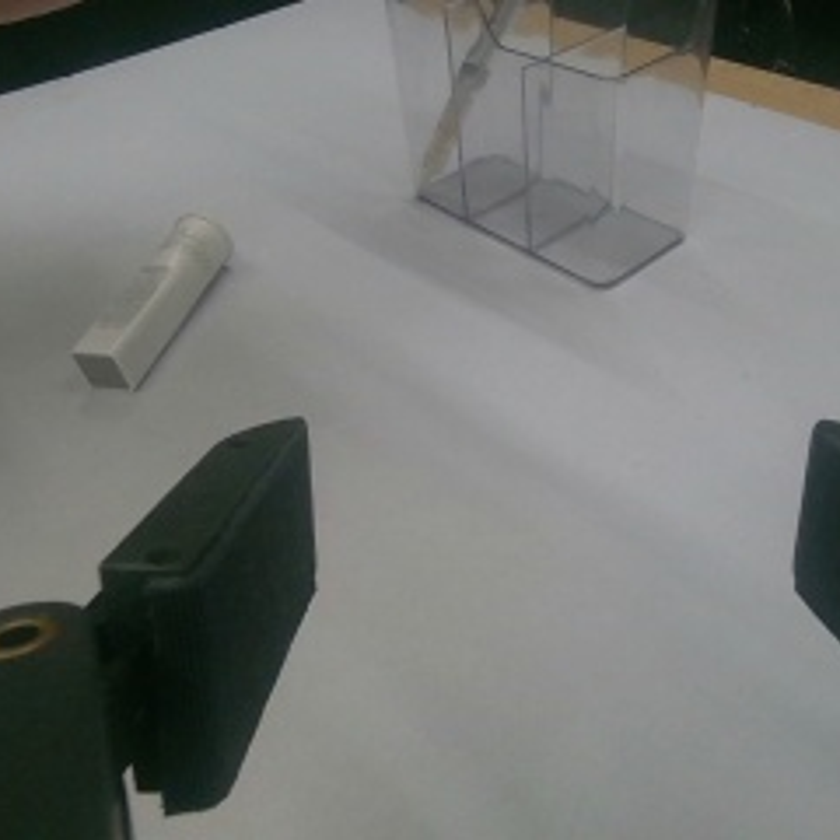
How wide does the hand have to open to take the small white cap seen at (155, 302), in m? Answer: My estimate is 0.023 m.
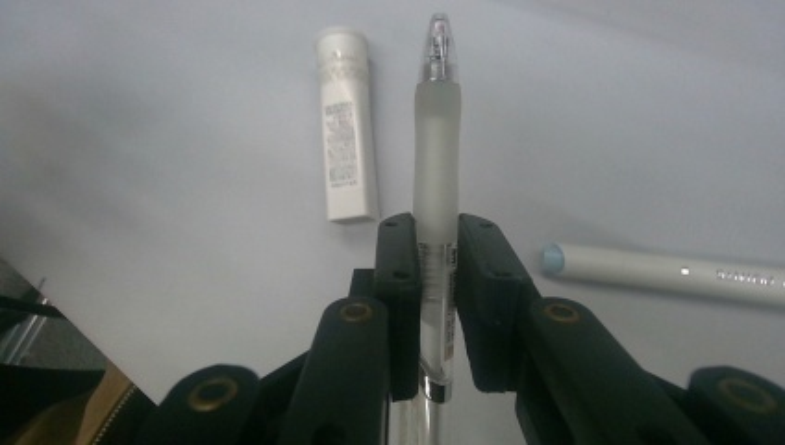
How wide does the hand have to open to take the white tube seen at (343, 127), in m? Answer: My estimate is 0.023 m.
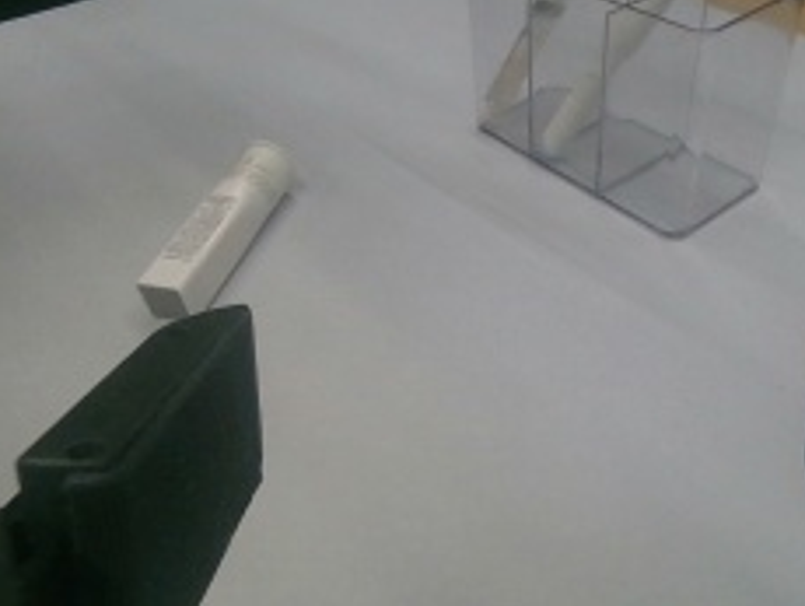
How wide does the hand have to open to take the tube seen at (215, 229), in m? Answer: My estimate is 0.024 m.
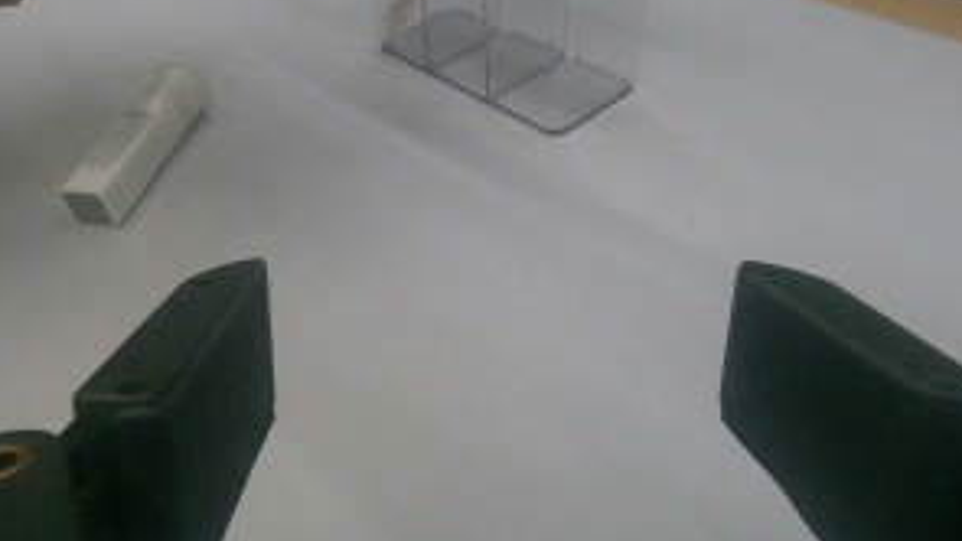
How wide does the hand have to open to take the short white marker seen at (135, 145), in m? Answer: My estimate is 0.025 m.
